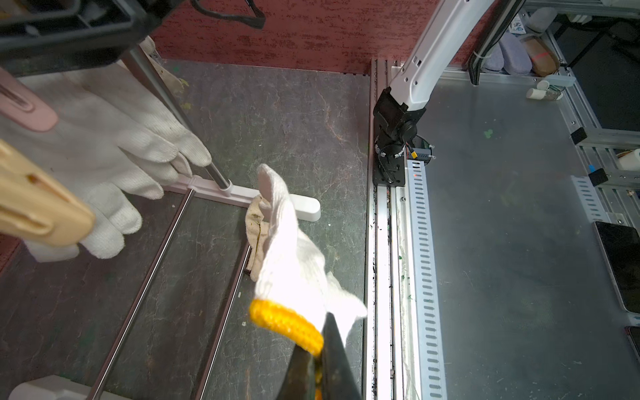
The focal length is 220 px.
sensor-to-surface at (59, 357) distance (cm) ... 38.4
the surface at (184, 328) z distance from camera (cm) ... 40.1
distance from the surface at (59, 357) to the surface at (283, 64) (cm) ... 83.3
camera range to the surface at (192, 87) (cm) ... 65.2
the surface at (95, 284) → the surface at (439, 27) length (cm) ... 71.8
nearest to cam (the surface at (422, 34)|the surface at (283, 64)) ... surface at (422, 34)
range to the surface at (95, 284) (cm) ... 43.3
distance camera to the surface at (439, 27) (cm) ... 31.3
